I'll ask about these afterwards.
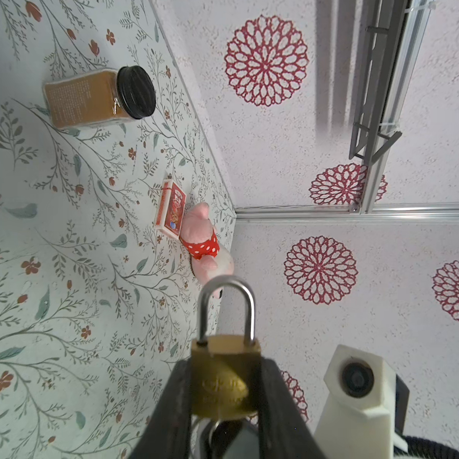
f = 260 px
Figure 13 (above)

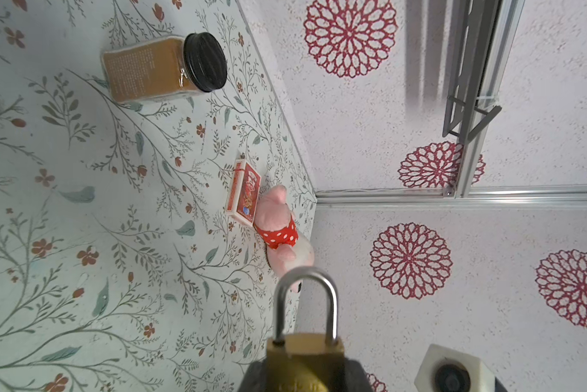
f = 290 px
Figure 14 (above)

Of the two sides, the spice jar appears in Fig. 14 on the left.
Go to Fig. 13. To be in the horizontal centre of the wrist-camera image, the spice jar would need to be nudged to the right.
